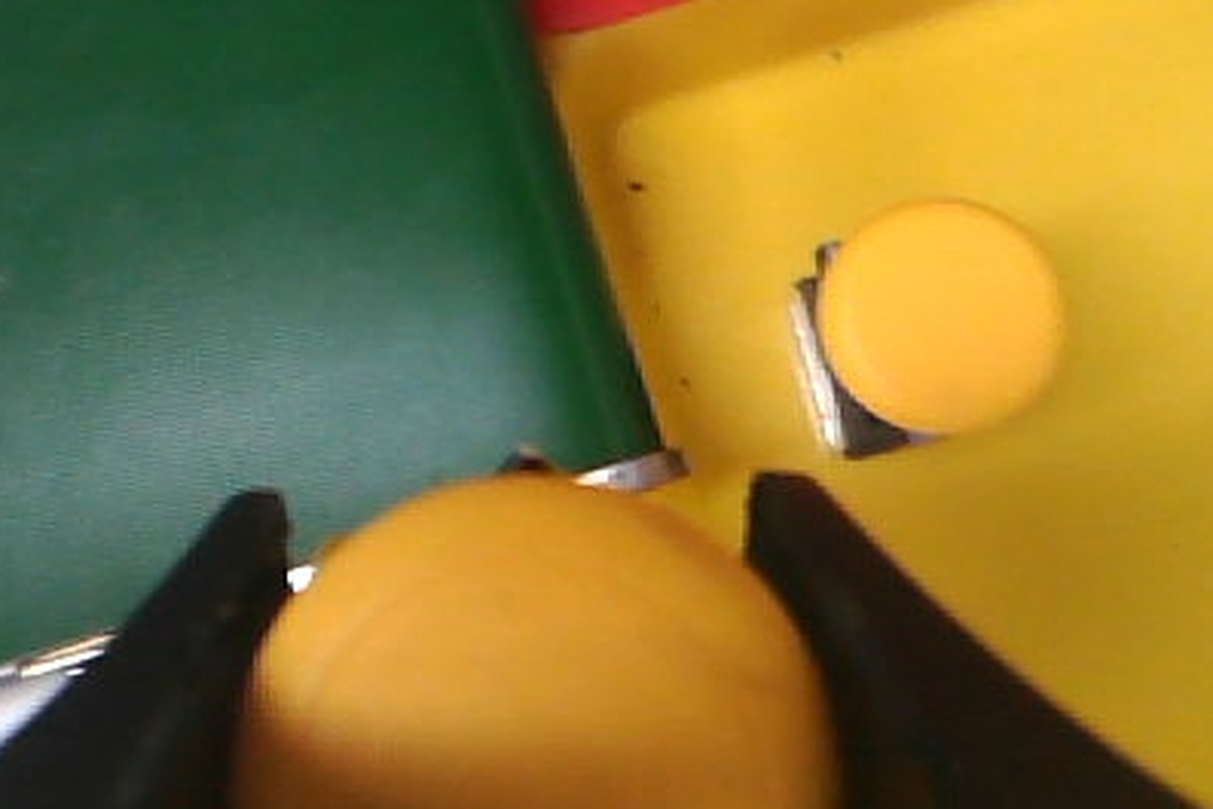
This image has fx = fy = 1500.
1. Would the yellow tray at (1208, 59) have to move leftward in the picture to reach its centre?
yes
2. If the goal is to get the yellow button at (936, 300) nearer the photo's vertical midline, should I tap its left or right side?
right
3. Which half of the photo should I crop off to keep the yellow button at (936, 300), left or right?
left
